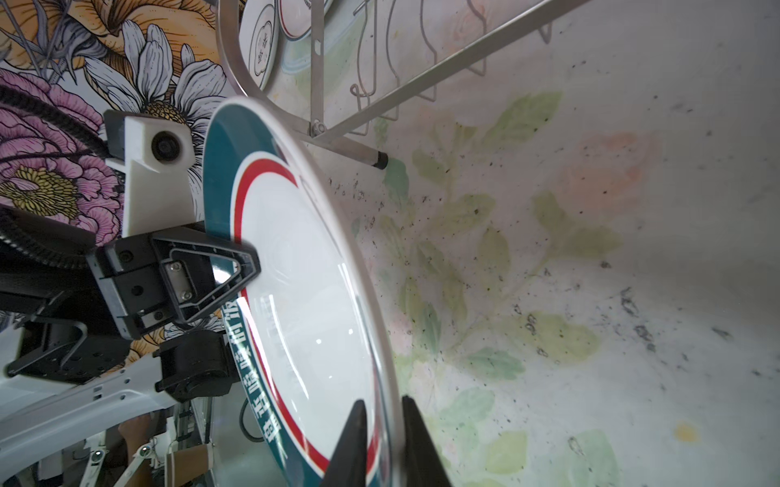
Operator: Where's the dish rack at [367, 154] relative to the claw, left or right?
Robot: Left!
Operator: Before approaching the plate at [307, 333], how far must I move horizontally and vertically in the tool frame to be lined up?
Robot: Move the gripper 4.6 centimetres left and 2.5 centimetres down.
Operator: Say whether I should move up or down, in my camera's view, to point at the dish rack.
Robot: Up from the camera's view.
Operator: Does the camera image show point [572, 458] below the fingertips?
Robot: Yes.
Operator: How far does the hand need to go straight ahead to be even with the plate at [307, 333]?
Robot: Approximately 6.3 centimetres.
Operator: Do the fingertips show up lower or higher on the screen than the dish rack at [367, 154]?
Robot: In the frame, the fingertips appear lower than the dish rack at [367, 154].
